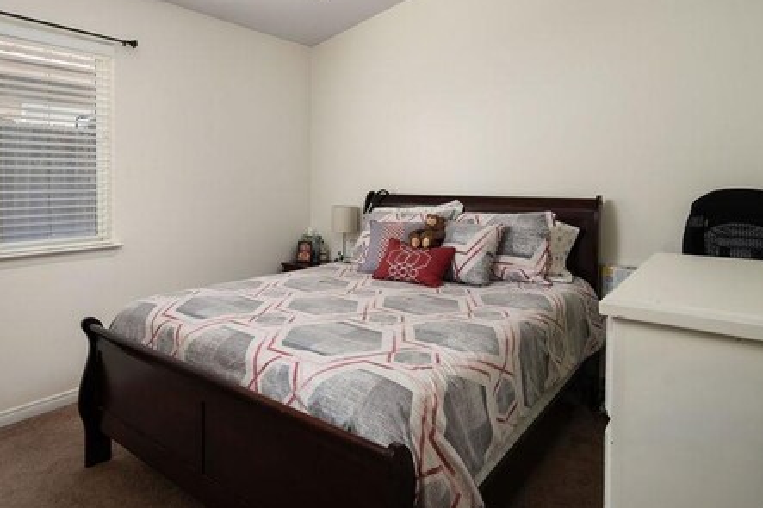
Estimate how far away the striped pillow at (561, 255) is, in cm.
260.4
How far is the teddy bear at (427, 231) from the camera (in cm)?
271.3
